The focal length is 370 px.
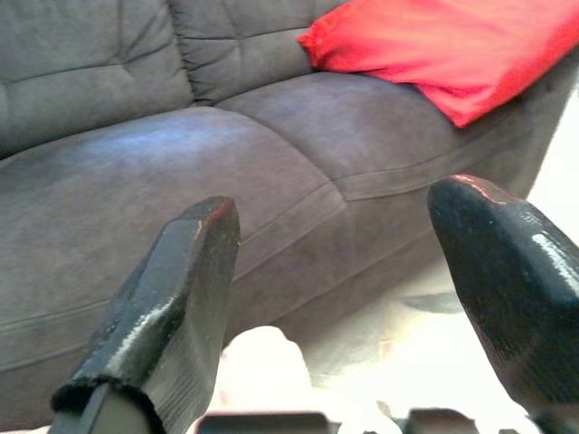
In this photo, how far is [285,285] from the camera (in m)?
0.520

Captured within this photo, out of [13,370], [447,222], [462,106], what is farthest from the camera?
[462,106]

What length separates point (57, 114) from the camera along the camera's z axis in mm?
724

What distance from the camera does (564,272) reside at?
2.25 inches

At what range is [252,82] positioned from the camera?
0.923m

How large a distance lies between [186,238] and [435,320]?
827mm

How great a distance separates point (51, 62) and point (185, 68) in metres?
0.277

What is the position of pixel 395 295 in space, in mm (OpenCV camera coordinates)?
(254, 200, 858)

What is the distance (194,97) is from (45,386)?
0.696 metres

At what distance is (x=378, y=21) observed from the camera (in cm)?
84.2

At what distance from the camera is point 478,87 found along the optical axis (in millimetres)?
619

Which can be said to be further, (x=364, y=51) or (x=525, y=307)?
(x=364, y=51)

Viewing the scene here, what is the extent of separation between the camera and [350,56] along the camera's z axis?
2.804 ft

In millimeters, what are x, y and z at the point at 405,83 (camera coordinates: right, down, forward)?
(235, -256, 728)

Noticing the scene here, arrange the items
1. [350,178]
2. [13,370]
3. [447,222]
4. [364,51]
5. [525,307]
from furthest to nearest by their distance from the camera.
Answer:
[364,51], [350,178], [13,370], [447,222], [525,307]

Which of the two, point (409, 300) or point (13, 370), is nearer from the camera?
point (13, 370)

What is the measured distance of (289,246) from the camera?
504 mm

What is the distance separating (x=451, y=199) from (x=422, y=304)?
0.817 metres

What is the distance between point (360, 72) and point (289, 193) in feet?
1.521

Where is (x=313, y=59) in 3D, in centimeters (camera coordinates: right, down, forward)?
(6.6, -40.2, 96.2)

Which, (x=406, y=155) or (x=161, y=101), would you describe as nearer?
(x=406, y=155)

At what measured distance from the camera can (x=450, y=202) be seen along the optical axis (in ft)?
0.290

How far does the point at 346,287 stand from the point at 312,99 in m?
0.371
